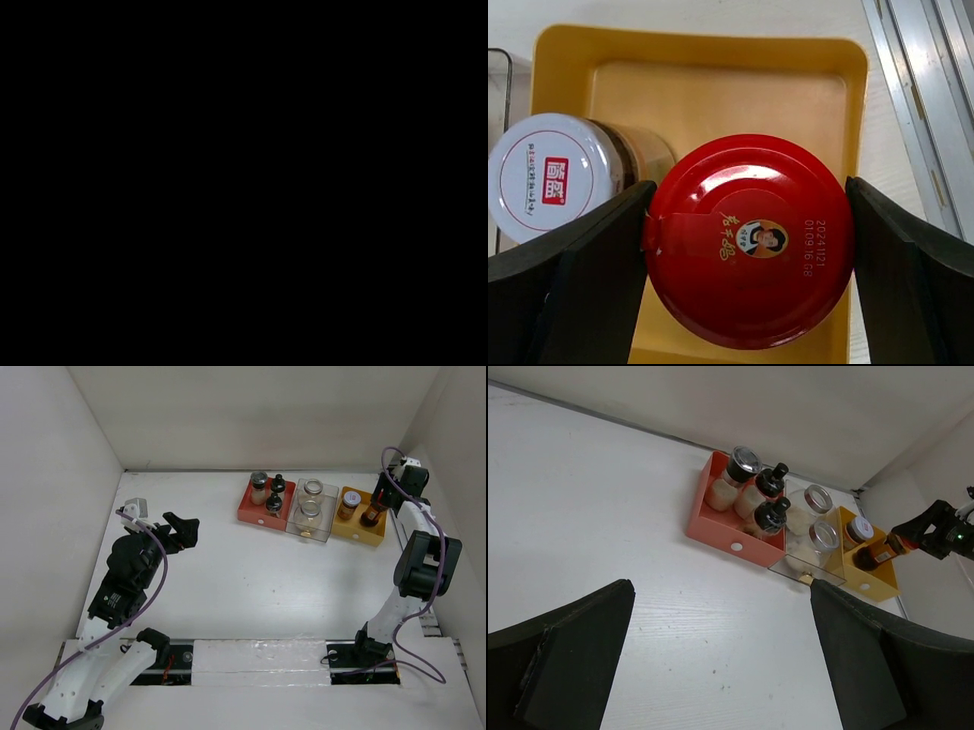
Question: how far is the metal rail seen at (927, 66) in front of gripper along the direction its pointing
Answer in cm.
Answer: 13cm

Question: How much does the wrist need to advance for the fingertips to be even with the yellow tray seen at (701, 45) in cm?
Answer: 11cm

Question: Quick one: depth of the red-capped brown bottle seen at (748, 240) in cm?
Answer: 12cm

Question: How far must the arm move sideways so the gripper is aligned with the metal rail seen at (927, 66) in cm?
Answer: Right: 11cm

